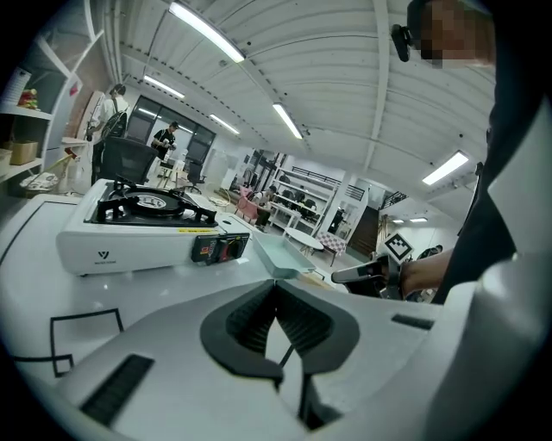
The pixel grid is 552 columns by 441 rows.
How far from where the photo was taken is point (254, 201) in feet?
10.128

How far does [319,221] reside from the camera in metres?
3.528

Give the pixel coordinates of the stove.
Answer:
(138,228)

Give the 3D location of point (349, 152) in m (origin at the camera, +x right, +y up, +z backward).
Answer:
(2.015, 1.820, -2.982)

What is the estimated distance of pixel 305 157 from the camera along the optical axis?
416.7cm

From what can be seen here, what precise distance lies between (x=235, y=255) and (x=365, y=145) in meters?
3.491

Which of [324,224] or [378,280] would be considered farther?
[324,224]

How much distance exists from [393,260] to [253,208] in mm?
2886

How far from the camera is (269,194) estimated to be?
3.063m

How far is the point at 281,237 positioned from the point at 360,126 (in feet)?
9.404

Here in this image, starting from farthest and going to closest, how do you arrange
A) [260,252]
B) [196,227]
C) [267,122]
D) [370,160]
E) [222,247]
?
1. [267,122]
2. [370,160]
3. [260,252]
4. [222,247]
5. [196,227]

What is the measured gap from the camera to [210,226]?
0.778 ft

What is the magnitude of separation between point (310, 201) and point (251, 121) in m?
3.178

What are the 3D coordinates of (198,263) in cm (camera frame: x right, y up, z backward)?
(-15.4, -8.9, -23.5)

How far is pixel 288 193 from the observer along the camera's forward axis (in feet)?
13.632

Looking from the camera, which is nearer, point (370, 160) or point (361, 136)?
point (361, 136)

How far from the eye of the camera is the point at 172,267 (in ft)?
0.621

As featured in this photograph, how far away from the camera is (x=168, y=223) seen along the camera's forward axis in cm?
17.3
